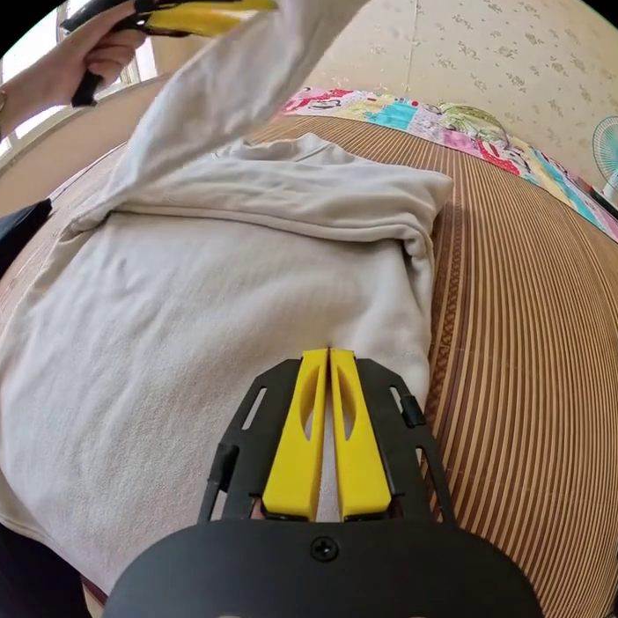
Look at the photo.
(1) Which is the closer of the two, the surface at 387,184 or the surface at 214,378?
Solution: the surface at 214,378
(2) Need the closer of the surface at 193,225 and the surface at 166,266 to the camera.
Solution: the surface at 166,266
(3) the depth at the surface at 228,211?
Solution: 9.7 inches
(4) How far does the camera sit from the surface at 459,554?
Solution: 1.1 inches
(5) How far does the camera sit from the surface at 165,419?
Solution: 5.2 inches
